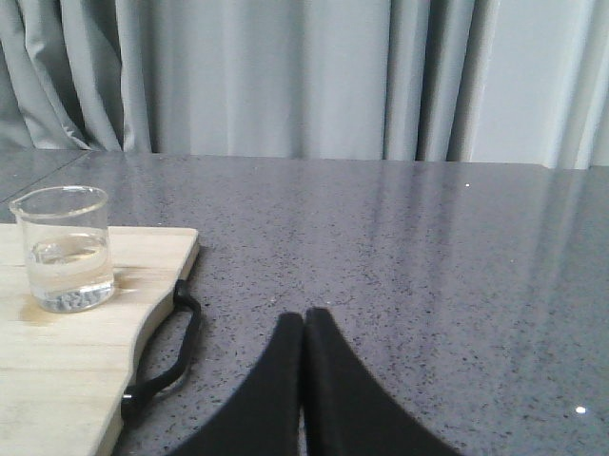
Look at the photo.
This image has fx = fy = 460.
How far away does the surface at (455, 319) sit from the point where this was shot (centimeters)? Approximately 30.9 cm.
Tell me how far it is between the surface at (455, 319) and the black strap handle at pixel (167, 356). Give it in centimeters. Just about 18.2 cm.
Nearer to camera: the black strap handle at pixel (167, 356), or the surface at (430, 307)? The black strap handle at pixel (167, 356) is nearer.
